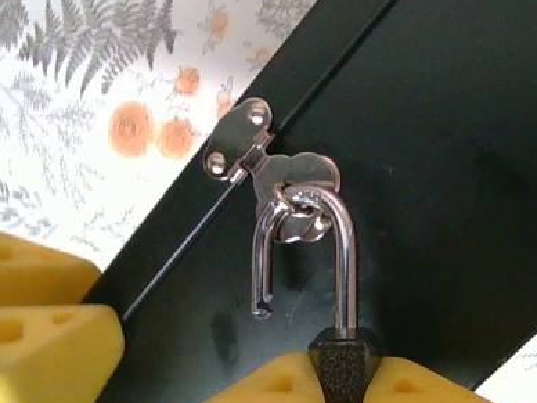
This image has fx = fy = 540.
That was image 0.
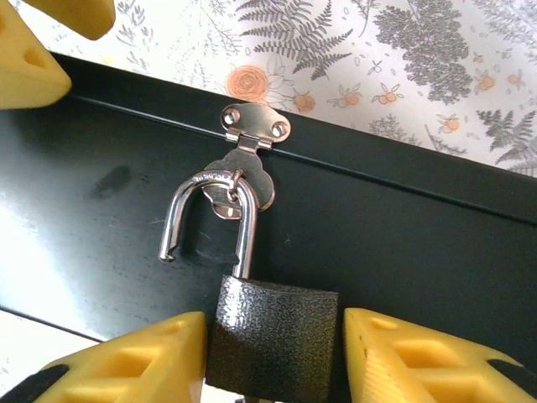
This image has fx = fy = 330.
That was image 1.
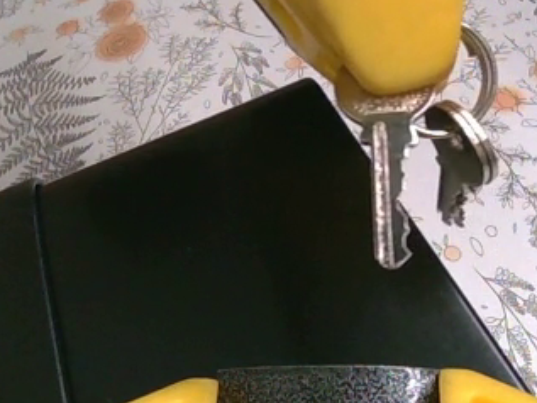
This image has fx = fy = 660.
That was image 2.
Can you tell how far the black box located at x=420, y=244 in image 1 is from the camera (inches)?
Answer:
about 3.9 inches
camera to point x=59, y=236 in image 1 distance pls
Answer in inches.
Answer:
about 4.1 inches
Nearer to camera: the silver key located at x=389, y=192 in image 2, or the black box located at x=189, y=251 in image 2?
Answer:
the silver key
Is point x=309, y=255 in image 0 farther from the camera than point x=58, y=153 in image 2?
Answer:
no
